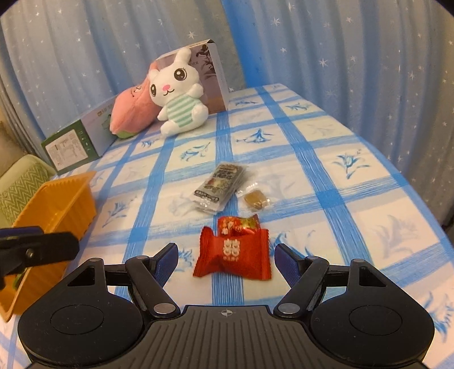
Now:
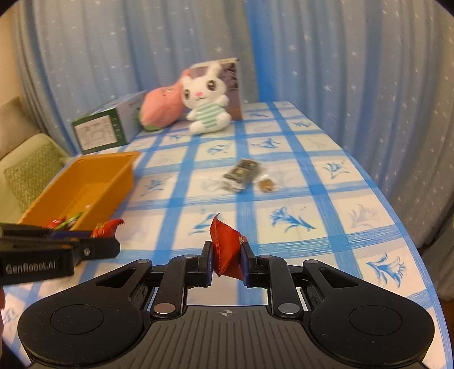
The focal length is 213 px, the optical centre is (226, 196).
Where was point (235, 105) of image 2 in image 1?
[216, 95]
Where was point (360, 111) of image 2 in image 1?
[364, 86]
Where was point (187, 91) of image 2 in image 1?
[153, 86]
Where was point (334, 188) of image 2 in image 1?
[353, 194]
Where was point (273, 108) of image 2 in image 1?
[263, 92]
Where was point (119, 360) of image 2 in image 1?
on the gripper
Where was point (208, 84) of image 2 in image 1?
[176, 73]
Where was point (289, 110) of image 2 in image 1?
[282, 93]
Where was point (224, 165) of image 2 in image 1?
[200, 173]
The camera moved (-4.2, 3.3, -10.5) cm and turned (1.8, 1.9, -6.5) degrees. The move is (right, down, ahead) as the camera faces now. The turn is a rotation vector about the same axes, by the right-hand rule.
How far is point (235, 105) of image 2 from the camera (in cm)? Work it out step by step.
Match in image 1: (216, 95)
Lens distortion: too large to triangulate
Depth: about 58.2 cm
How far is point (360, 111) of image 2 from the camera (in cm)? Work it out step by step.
Match in image 1: (364, 86)
Lens distortion: too large to triangulate
Depth: about 63.0 cm
